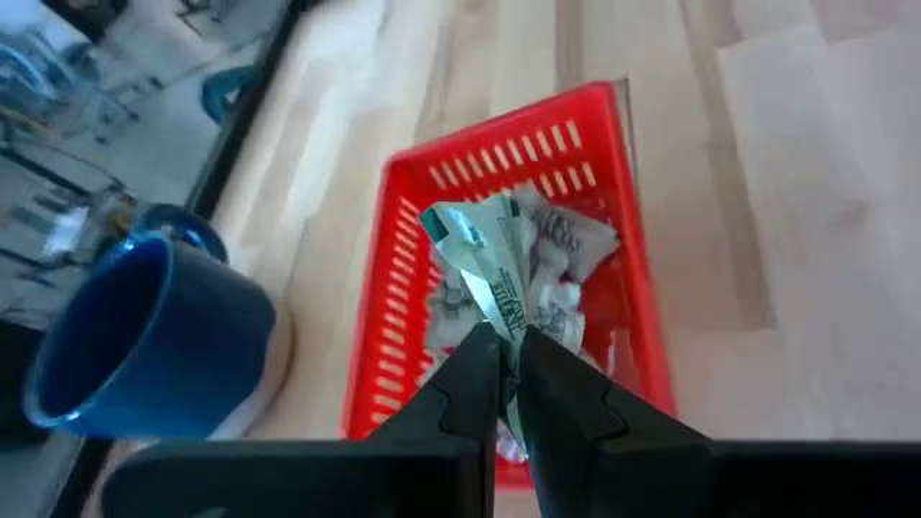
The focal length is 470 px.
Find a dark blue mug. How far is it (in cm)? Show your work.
Location: (148, 367)
Endpoints: (124, 437), (198, 251)
Size in pixels = sqrt((198 - 124)^2 + (437 - 251)^2) = 200 px
Actual size ≈ 9.6 cm
Distance from the camera = focal length * actual size / size in pixels = 470 * 9.6 / 200 = 22.6 cm
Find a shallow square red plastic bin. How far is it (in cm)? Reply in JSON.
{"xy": [551, 144], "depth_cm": 21.1}
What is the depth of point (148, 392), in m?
0.214
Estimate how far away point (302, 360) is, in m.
0.275
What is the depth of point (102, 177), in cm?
289.4
